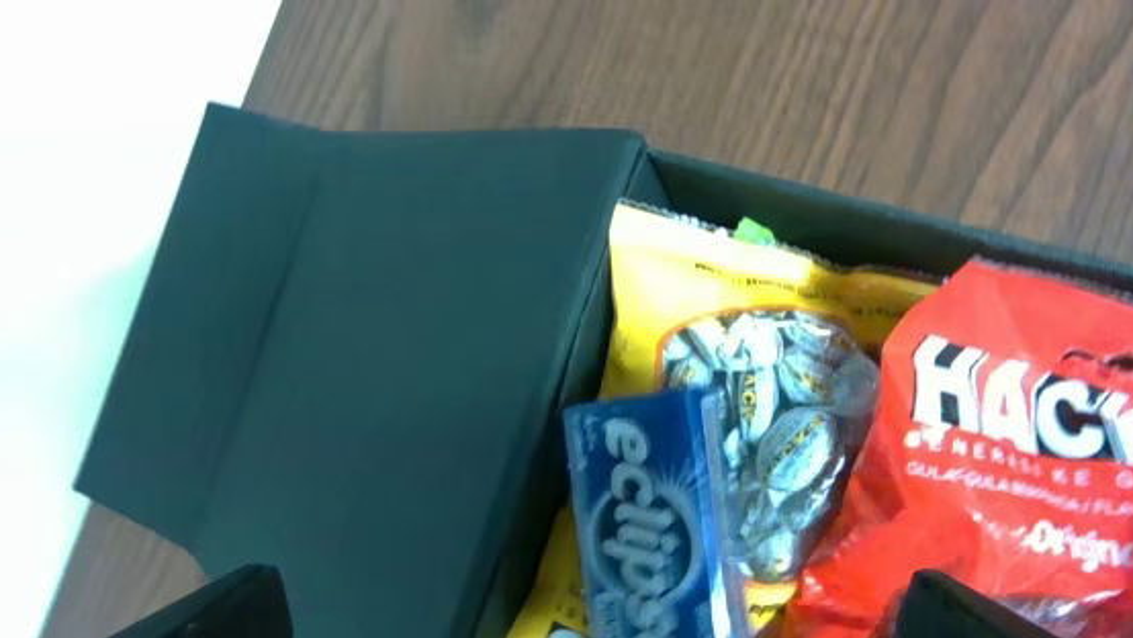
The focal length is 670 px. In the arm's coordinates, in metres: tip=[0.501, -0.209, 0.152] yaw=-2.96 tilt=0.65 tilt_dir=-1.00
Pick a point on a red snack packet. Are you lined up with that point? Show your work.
Red snack packet: at (1041, 483)
Going straight down, the gripper lands at: (663, 544)
Gap right in the image ≈ 0.084 m
Gap up in the image ≈ 0.016 m
Image right, in the arm's axes = (cos(yaw), sin(yaw)) = (cos(-2.96), sin(-2.96)) = (-0.984, -0.181)
Image up, in the arm's axes = (-sin(yaw), cos(yaw)) = (0.181, -0.984)
Move = gap right × image right + gap up × image up = 0.084 × (-0.984, -0.181) + 0.016 × (0.181, -0.984) = (-0.080, -0.031) m
Goal = tip + move = (0.501, -0.209) + (-0.080, -0.031) = (0.421, -0.240) m
Distance to move = √((-0.080)² + (-0.031)²) = 0.086 m
Lined up (within 0.02 m)? 0.086 ≥ 0.02, so no
